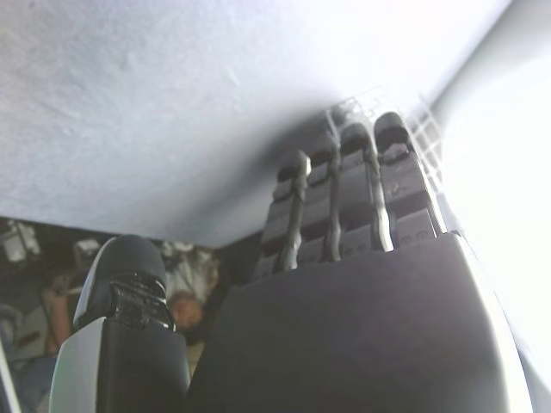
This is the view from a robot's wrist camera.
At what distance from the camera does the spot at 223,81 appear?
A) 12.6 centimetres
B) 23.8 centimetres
B

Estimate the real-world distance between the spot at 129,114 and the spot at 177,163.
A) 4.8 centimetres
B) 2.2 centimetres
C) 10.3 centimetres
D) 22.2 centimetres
C

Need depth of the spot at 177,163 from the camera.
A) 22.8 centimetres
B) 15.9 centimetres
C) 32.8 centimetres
C

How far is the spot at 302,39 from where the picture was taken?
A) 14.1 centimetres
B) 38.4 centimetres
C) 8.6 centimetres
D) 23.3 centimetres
D

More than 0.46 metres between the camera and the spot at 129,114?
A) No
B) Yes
A

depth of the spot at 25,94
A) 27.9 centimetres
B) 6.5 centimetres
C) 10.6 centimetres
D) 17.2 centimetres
D

